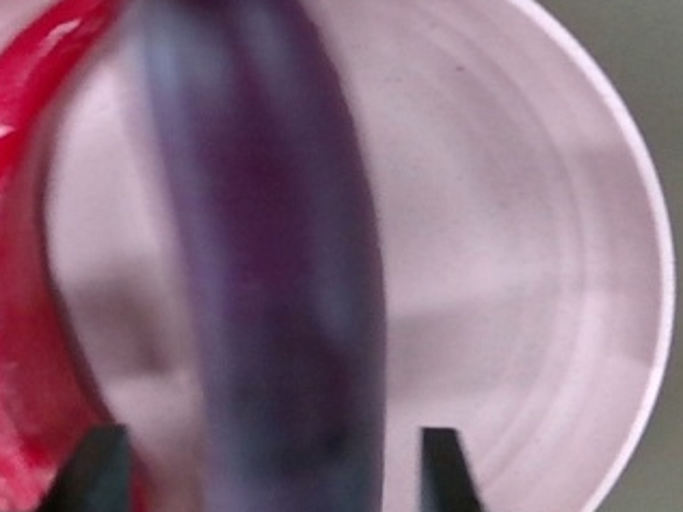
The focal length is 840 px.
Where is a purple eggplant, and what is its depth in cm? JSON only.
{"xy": [266, 184], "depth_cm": 15.6}
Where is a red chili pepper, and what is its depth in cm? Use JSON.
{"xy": [31, 400], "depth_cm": 18.3}
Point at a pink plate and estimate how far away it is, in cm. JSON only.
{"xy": [526, 245], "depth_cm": 20.3}
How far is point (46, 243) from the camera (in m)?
0.196
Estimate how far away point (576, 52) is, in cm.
16.8
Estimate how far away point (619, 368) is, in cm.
20.0
